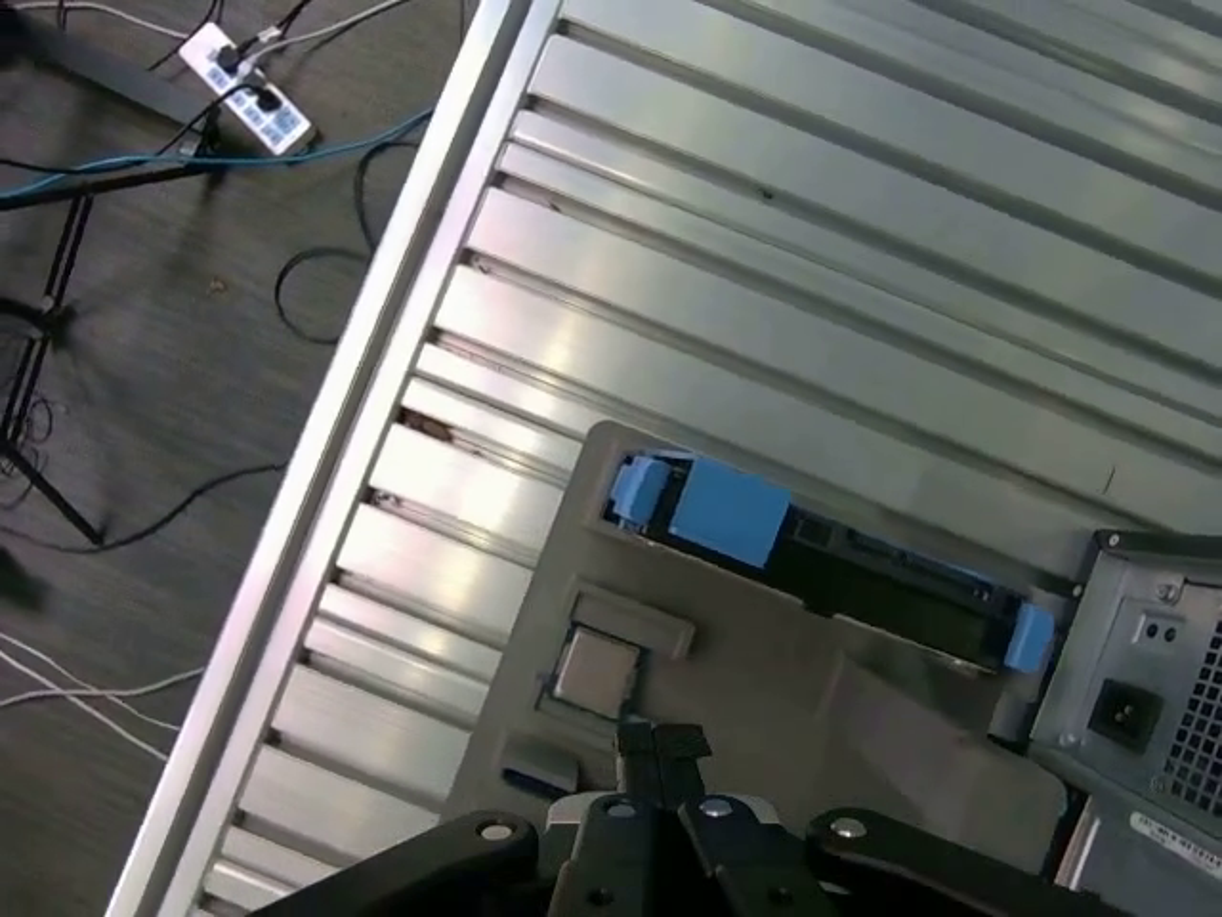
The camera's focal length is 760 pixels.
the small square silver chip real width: 3 centimeters
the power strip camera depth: 118 centimeters
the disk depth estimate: 20 centimeters
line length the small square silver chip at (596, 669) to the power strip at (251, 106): 121 centimeters
